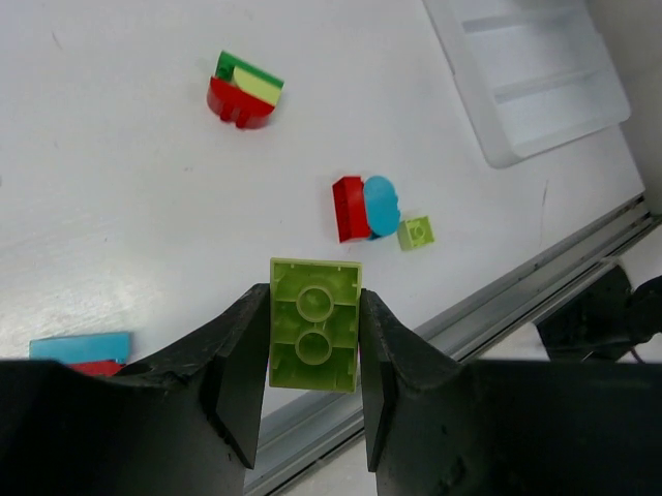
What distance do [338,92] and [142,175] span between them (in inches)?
8.98

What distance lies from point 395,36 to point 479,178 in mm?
205

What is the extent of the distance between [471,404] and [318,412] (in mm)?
387

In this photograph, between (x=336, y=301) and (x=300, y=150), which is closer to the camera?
(x=336, y=301)

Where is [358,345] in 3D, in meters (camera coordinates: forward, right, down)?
(0.140, 0.009, 0.032)

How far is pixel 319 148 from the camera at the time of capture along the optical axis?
43.3 cm

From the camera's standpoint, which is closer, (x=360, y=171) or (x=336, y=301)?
(x=336, y=301)

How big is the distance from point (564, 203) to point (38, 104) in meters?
0.63

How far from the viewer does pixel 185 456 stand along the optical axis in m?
0.07

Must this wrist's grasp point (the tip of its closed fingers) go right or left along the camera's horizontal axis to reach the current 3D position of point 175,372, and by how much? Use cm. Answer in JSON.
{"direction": "left", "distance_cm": 2.1}

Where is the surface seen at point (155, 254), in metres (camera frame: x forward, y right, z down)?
(0.353, -0.153, 0.003)

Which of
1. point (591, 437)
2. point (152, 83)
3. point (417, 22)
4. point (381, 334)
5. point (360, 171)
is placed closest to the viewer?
point (591, 437)

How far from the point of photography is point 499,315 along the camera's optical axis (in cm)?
51.3

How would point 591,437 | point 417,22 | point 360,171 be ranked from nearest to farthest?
point 591,437
point 360,171
point 417,22

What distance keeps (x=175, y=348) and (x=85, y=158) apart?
0.33 meters

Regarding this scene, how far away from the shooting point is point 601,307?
523mm

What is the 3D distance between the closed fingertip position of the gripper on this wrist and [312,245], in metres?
0.27

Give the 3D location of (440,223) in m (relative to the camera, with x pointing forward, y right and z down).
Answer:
(0.481, 0.129, -0.033)

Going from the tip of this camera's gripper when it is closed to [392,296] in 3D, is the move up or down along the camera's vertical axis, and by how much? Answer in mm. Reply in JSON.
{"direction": "down", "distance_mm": 31}

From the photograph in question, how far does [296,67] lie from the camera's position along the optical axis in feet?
1.43

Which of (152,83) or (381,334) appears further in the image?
(152,83)

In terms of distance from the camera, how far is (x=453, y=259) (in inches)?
18.96

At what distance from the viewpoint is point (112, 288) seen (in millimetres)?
336

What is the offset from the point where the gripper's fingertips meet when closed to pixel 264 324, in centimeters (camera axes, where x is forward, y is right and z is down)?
(-2.0, -1.5, 0.7)

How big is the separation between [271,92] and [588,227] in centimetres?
50.1

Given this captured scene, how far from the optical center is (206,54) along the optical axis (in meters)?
0.40

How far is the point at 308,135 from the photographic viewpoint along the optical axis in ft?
1.41
